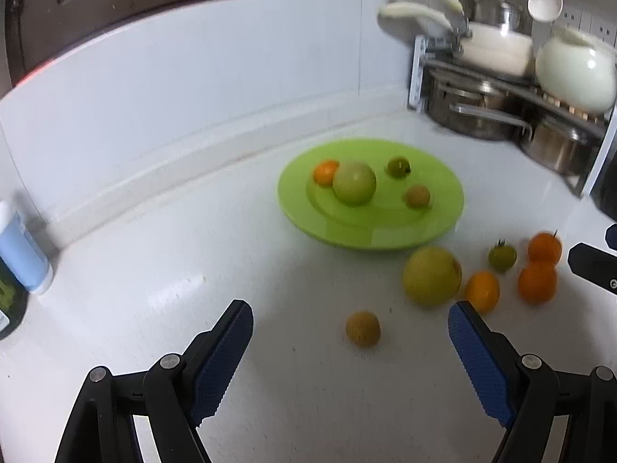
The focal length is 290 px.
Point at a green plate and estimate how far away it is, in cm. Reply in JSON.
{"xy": [386, 223], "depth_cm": 30.2}
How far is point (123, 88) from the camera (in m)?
0.242
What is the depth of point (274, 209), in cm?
32.4
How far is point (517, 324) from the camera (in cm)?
21.3
